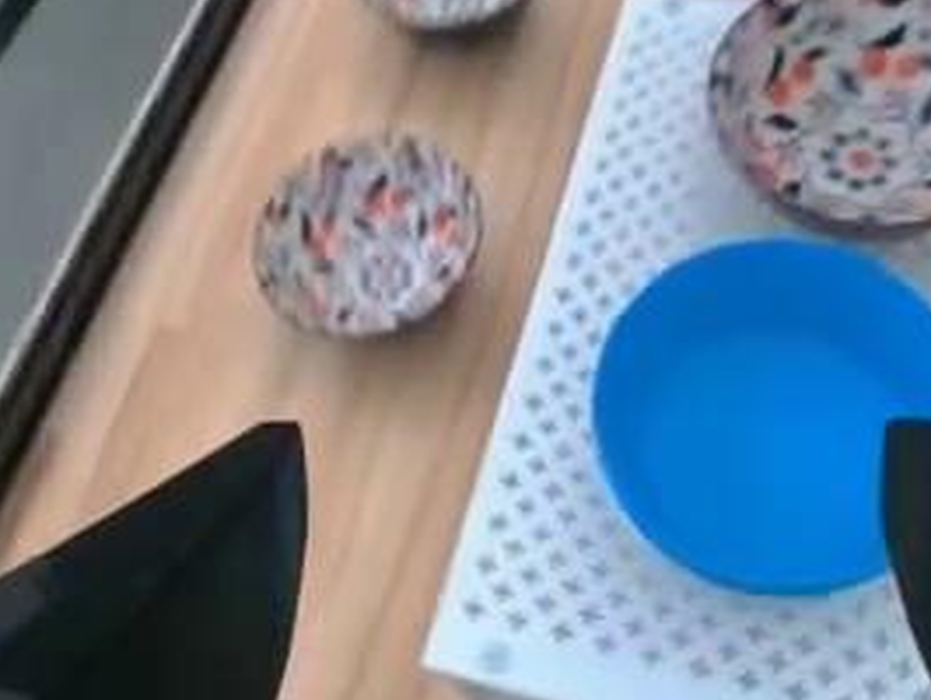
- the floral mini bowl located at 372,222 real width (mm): 117
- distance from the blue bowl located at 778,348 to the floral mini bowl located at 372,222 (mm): 289
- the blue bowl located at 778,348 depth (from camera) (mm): 410
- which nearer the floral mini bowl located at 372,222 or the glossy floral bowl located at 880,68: glossy floral bowl
